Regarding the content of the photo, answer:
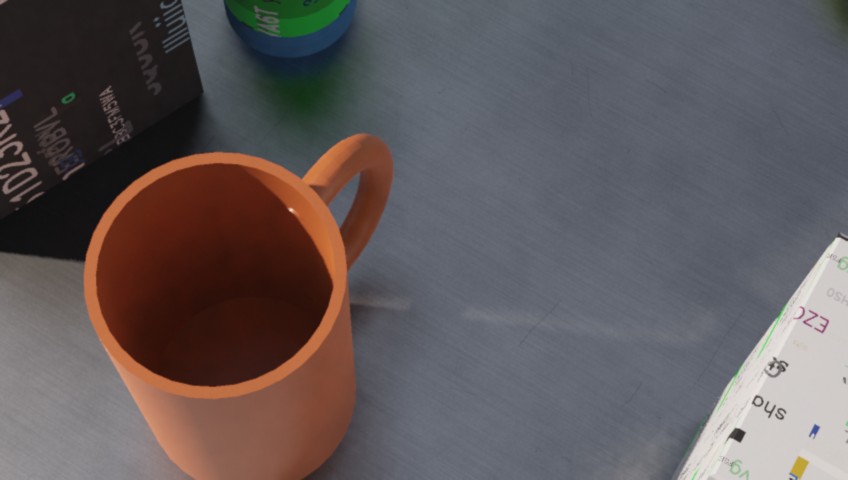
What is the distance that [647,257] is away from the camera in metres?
0.519

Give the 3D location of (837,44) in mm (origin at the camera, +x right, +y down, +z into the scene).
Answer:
(145, -69, 549)

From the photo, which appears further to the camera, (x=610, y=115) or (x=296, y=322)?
(x=610, y=115)

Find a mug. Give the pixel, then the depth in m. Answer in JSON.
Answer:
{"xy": [238, 305], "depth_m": 0.506}

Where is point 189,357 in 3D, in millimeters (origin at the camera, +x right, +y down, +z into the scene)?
(-75, 38, 499)

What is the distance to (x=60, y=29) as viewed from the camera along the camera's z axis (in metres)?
0.449

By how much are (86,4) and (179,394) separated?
0.128 metres

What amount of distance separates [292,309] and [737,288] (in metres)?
0.146

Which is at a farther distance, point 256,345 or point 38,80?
point 256,345

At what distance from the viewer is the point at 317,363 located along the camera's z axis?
0.400 meters

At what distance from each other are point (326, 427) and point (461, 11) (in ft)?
0.554

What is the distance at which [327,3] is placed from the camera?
1.700 feet

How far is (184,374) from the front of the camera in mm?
497

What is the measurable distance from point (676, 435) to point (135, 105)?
0.674 ft

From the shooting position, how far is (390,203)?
0.524m

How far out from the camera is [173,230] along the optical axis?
439 mm

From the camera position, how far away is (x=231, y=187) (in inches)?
16.64

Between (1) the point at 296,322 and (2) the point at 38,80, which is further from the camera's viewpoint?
(1) the point at 296,322
